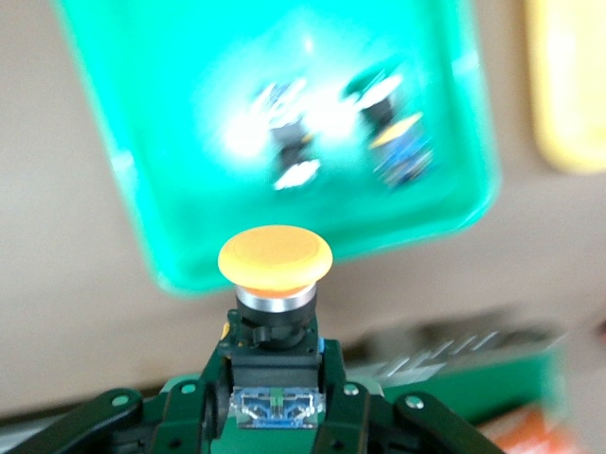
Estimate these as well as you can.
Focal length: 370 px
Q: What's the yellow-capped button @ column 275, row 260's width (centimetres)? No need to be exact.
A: ~4 cm
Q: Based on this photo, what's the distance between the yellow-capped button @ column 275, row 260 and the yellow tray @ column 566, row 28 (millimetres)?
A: ~271 mm
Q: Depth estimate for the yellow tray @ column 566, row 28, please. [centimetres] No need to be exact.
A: ~25 cm
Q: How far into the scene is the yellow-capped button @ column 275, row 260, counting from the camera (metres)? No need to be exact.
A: ~0.13 m
